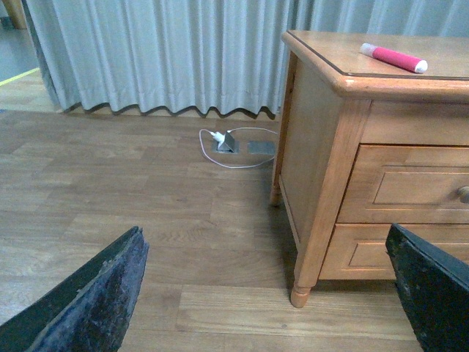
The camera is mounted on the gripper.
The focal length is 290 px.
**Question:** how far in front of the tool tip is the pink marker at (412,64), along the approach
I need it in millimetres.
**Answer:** Looks like 304 millimetres.

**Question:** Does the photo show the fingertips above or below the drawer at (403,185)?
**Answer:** In the photo, the fingertips are below the drawer at (403,185).

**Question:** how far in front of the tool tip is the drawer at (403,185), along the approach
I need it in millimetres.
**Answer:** Looks like 307 millimetres.

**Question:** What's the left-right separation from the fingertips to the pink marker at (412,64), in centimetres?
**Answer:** 21.3 centimetres right.

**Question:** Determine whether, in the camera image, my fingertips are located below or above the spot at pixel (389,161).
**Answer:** In the camera image, the fingertips are below the spot at pixel (389,161).

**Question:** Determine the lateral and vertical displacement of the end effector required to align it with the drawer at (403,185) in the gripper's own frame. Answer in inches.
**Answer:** Go 10.0 inches right and 6.4 inches down.

